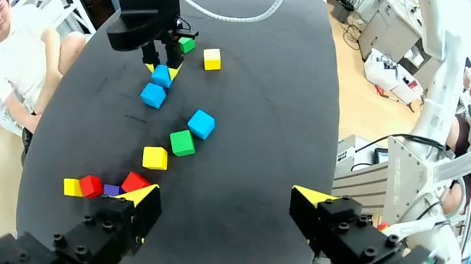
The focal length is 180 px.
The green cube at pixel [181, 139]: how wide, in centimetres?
3.3 cm
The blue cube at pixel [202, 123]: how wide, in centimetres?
3.6 cm
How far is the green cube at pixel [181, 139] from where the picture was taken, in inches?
10.1 in
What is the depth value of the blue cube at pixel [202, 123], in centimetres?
26.7 cm
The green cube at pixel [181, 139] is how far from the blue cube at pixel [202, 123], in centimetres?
4.0 cm
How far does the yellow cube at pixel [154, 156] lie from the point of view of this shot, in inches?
9.6 in
